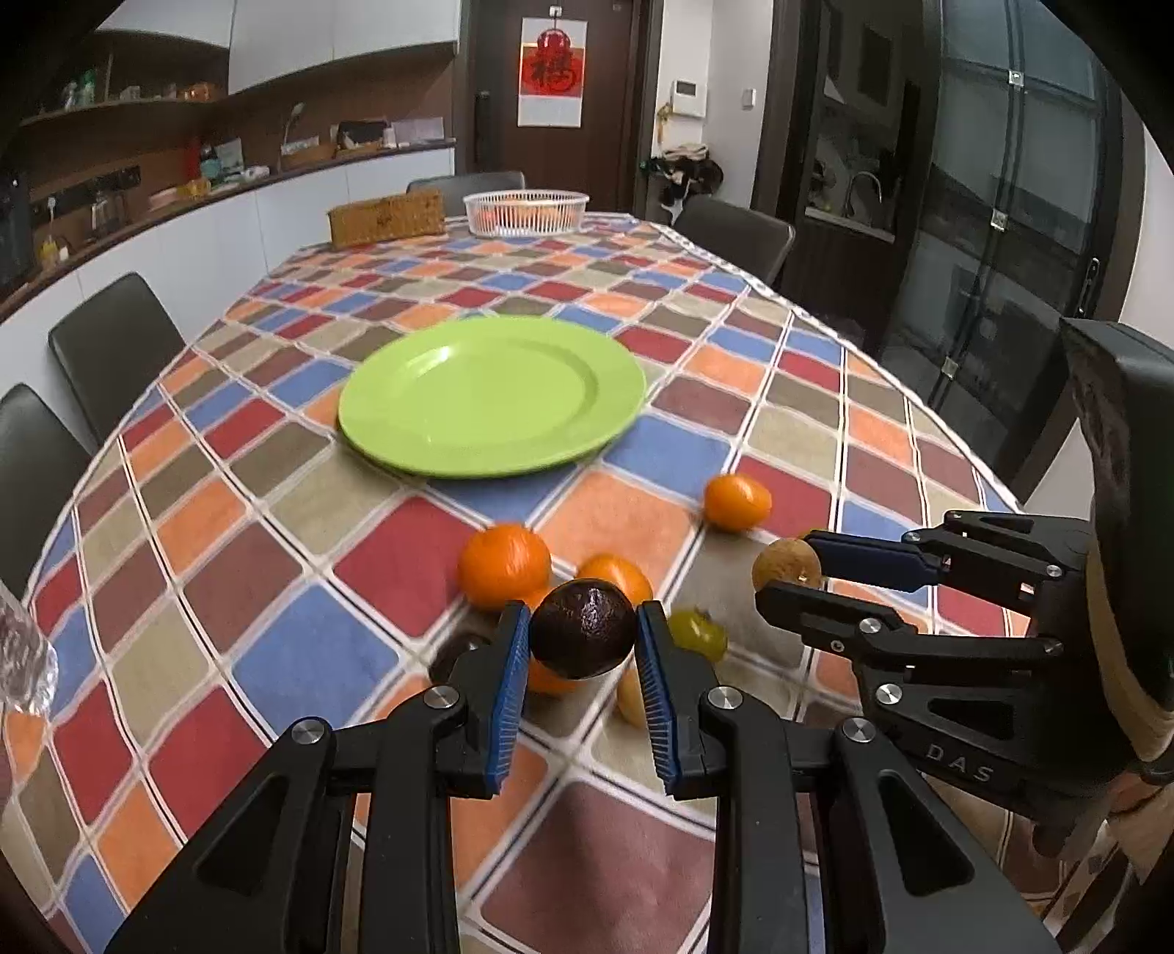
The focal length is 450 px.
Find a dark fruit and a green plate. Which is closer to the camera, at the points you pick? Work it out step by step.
Dark fruit: pixel (585, 627), depth ~ 11.0 cm
Green plate: pixel (475, 395), depth ~ 31.3 cm
Compare the depths: 11.0 < 31.3
Closer to the camera: dark fruit
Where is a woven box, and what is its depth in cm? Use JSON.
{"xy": [413, 213], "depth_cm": 75.9}
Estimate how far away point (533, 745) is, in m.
0.15
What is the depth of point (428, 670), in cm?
16.9
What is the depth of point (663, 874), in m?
0.12
